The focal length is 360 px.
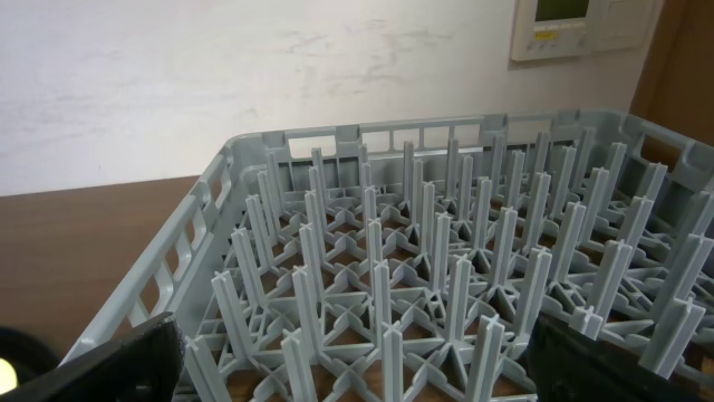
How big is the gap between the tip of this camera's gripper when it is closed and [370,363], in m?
0.18

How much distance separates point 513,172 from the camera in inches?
16.87

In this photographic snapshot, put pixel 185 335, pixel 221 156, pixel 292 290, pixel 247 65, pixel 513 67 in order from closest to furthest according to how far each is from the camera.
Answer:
pixel 185 335, pixel 292 290, pixel 221 156, pixel 247 65, pixel 513 67

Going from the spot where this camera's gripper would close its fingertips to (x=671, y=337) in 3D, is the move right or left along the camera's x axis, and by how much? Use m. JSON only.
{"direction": "right", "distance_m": 0.183}

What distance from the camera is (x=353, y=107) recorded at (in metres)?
0.60

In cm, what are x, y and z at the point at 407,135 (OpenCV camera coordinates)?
(8.8, -10.4, 59.1)

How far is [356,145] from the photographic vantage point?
486 millimetres

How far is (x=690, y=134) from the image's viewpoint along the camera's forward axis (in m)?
0.59

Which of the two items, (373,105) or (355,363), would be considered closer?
(355,363)

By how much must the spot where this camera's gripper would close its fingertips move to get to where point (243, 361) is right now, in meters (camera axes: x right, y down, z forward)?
(-0.081, 0.084, 0.170)

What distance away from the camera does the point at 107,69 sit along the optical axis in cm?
53.3

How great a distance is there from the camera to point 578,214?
0.996 feet

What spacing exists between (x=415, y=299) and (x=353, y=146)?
239mm

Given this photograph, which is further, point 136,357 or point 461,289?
point 461,289

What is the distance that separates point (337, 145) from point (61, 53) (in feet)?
1.39

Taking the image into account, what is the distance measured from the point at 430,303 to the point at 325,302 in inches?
3.52

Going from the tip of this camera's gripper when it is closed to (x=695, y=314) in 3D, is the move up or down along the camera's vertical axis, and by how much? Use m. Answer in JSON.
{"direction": "down", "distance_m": 0.027}

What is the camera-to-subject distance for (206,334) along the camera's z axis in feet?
0.97

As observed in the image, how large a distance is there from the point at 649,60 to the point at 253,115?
684mm

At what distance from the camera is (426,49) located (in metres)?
0.57

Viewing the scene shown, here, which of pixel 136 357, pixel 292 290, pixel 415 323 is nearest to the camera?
pixel 136 357

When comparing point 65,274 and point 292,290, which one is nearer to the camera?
point 292,290

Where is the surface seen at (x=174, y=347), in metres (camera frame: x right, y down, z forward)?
(-0.046, 0.038, 0.091)

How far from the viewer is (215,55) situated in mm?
540

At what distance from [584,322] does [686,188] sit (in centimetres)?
26.2

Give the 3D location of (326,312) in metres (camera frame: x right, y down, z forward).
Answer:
(-0.023, 0.096, 0.309)

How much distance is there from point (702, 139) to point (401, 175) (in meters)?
0.50
